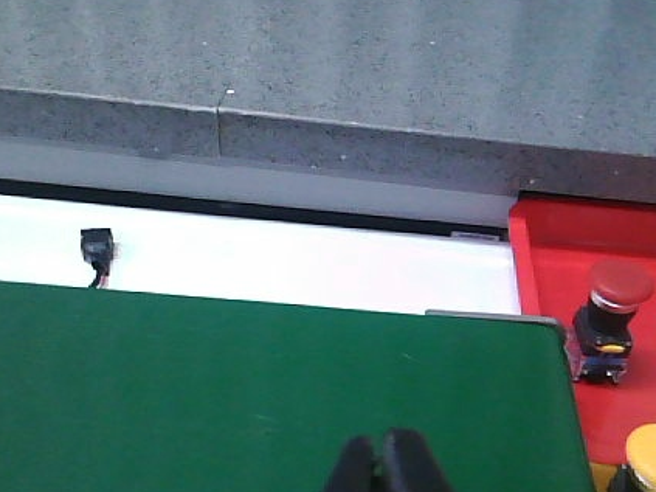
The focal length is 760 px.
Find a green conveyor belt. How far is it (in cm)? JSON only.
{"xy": [53, 410], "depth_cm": 35.2}
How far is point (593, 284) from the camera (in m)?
0.450
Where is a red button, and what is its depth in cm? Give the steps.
Pixel: (622, 283)
Edge pixels: (591, 282), (652, 282)
Span in the image = 652 - 591 = 61 px
Real span ≈ 3.5 cm
Depth = focal length × real span / span in the image = 760 × 3.5 / 61 = 43.6 cm
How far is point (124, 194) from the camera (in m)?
0.609
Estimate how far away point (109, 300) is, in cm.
41.0
